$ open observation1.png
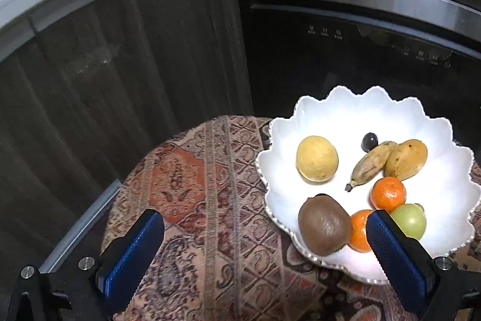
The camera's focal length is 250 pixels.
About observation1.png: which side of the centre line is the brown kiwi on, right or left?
right
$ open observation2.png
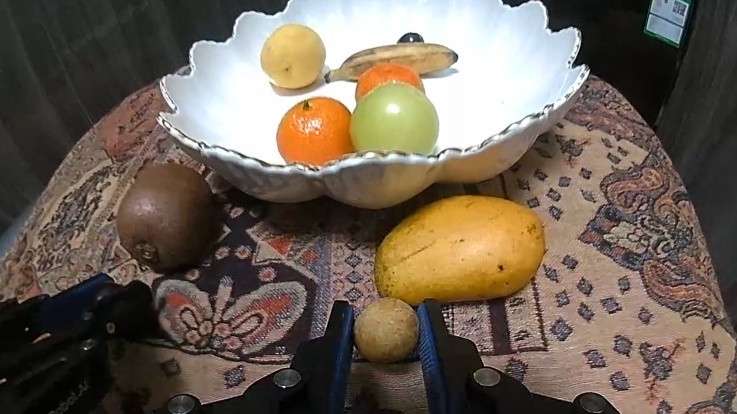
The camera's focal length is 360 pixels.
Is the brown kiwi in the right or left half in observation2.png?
left
